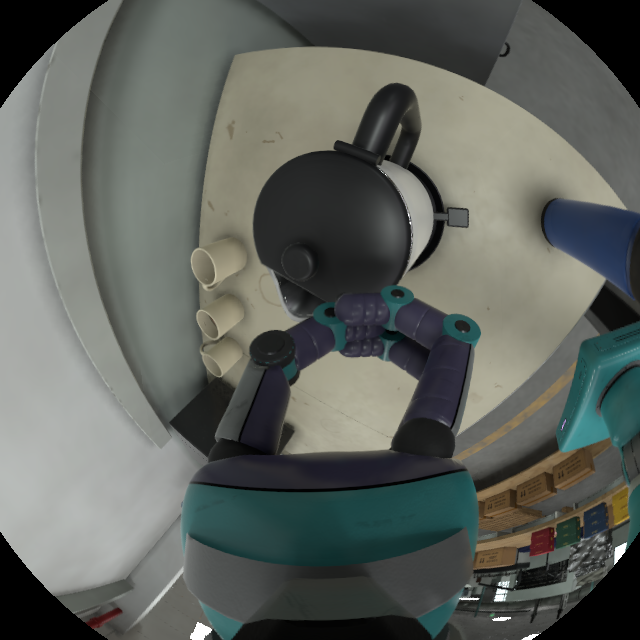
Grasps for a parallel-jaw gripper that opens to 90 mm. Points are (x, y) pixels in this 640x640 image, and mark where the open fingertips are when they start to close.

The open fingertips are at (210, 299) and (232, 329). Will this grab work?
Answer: Yes

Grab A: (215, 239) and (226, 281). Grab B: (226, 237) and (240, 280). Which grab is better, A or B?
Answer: A

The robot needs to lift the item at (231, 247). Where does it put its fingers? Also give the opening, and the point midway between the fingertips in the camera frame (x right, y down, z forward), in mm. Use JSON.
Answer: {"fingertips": [[214, 238], [229, 280]], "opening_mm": 88, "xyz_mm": [-189, -116, 408]}

